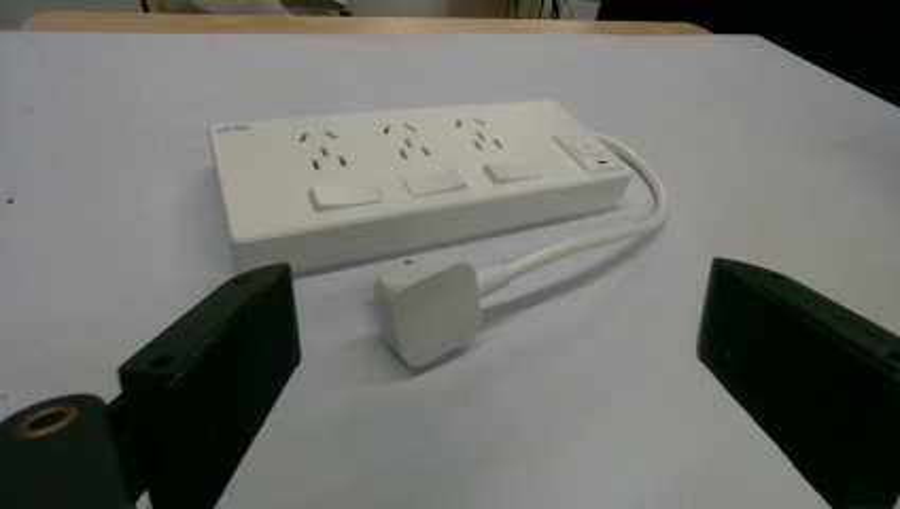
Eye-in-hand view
Treating the image as a 2D array with row 0 at the bottom, is the white plug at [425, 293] in a higher-numbered row than the power strip?
A. yes
B. no
B. no
On a crowded shelf, which would be easier to squeeze into a gap, the power strip or the white plug?
A. the power strip
B. the white plug
B. the white plug
